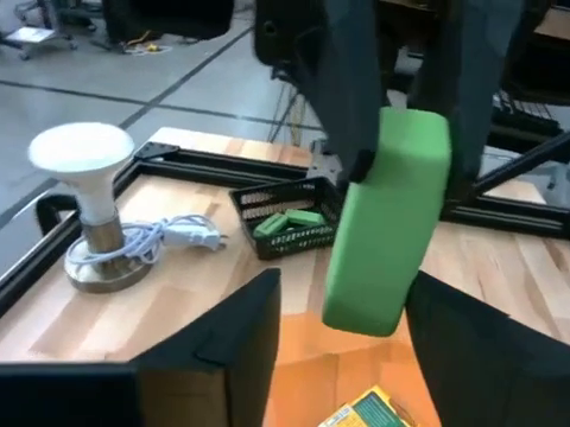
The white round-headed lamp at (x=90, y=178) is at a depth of 38.5 centimeters.
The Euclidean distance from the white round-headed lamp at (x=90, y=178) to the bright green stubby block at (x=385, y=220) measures 36.6 centimeters.
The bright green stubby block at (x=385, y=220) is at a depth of 9.0 centimeters.
